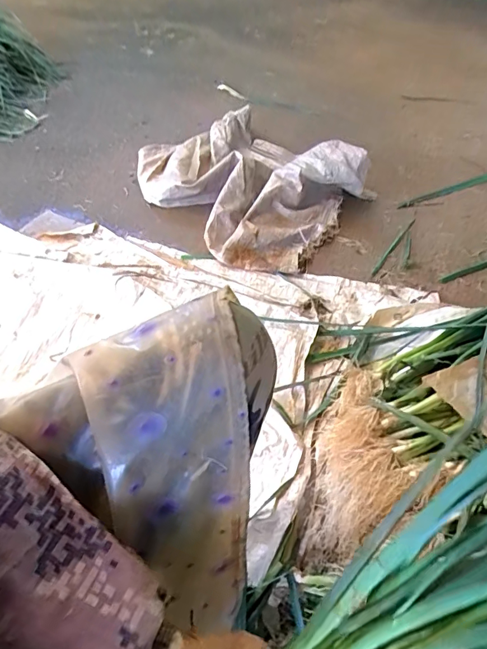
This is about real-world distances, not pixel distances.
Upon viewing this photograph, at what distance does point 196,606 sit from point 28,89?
1.68m

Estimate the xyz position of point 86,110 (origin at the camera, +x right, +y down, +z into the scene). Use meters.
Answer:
(-0.535, -0.730, 1.489)

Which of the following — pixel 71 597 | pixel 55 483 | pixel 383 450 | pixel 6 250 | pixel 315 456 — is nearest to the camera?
pixel 71 597

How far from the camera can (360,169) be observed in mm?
946

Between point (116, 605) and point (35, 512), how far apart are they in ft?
0.27

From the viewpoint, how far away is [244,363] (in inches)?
13.53

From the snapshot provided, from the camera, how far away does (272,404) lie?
0.75m

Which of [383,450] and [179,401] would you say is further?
[383,450]

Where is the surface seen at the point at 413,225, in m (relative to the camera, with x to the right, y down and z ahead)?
(0.415, -0.240, 1.063)

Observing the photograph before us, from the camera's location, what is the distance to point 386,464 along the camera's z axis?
21.82 inches

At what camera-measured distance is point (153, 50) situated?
171.4 cm

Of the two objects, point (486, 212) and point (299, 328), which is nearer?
point (299, 328)

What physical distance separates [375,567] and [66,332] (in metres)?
0.75

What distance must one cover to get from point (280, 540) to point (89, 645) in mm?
367

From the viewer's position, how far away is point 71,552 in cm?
30.1

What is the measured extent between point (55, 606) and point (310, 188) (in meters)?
0.94

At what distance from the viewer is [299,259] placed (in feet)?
3.20

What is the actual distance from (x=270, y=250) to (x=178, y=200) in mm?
288

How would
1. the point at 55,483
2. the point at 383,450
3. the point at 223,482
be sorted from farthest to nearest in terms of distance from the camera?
1. the point at 383,450
2. the point at 223,482
3. the point at 55,483

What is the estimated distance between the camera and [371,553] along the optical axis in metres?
0.32

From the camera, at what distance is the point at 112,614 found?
0.29 metres

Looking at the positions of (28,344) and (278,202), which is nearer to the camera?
(28,344)

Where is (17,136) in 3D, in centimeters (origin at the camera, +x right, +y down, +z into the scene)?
(-70.3, -58.5, 135.7)
